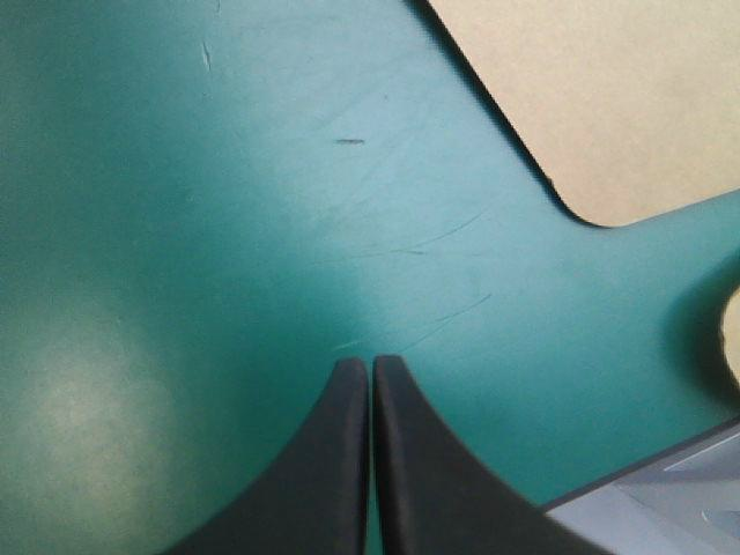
the brown board at (618, 91) left-right relation to gripper:
right
the brown board at (618, 91) ahead of fingertips along the gripper's axis (centimetres):
9.4
Hand cam up/down from the gripper's centerline for the brown board at (618, 91):
up
